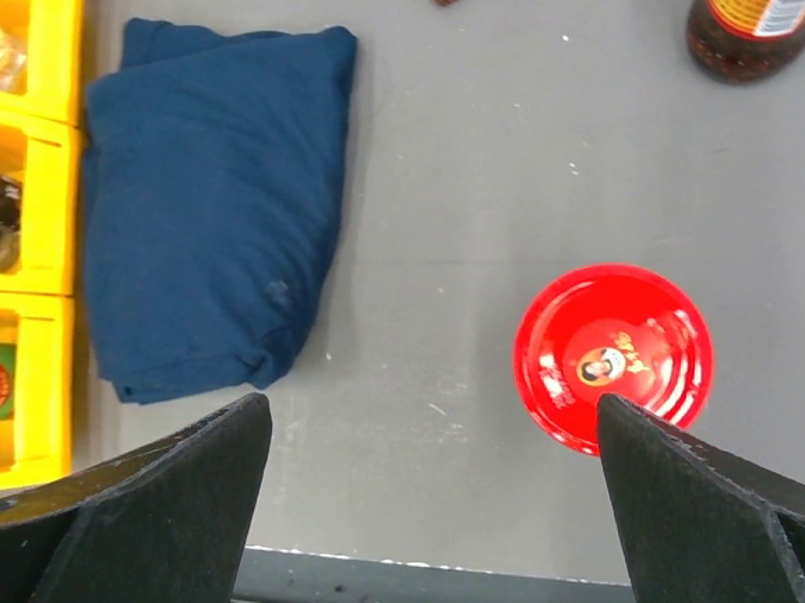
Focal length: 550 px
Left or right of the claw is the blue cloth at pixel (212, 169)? left
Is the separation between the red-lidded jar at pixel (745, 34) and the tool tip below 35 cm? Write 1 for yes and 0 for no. 1
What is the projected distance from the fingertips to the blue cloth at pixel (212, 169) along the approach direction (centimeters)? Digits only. 21.2
